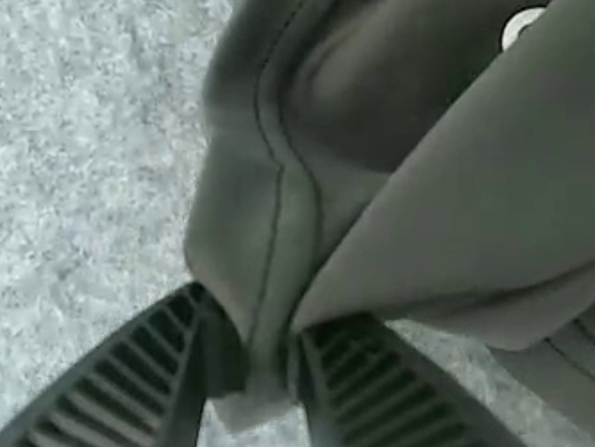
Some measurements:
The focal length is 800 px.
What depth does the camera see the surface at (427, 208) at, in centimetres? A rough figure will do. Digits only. 13
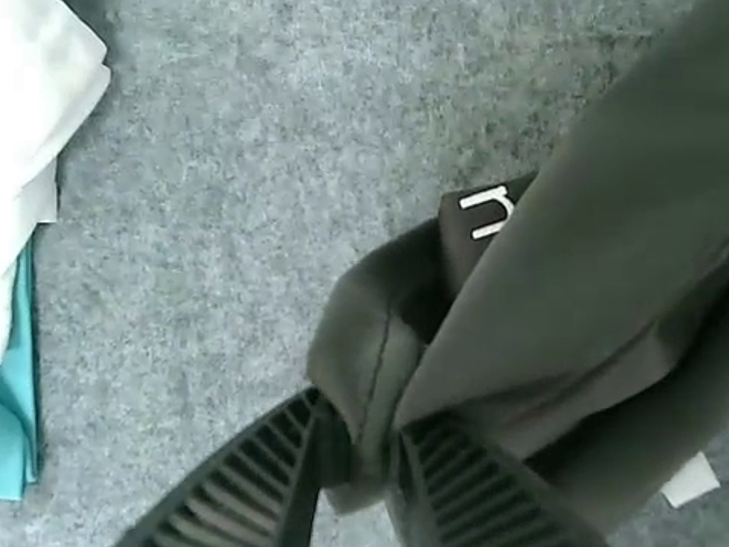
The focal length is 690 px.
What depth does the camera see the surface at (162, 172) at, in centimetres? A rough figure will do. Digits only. 23
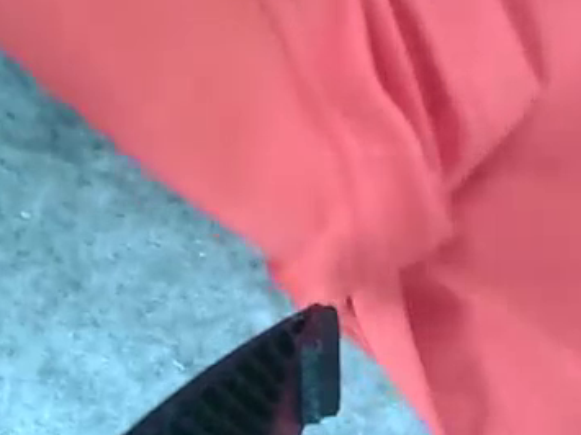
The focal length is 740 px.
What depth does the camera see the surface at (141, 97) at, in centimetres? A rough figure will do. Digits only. 12
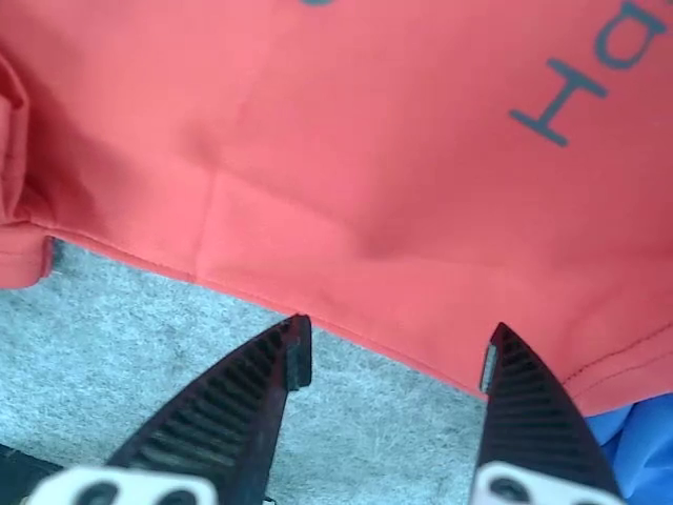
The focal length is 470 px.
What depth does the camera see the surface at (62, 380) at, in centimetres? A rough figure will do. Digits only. 22
